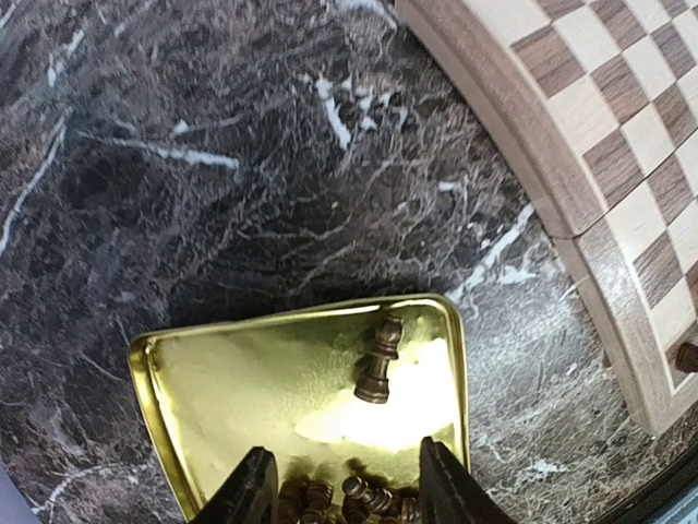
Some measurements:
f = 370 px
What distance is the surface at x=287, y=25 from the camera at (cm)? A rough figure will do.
17cm

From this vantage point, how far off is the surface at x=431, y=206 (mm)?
174mm

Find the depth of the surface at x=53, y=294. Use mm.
196mm

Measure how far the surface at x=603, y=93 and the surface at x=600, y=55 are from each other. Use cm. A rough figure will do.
2cm

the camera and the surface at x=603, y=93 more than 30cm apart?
nope

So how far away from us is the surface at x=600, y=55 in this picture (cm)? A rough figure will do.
13cm

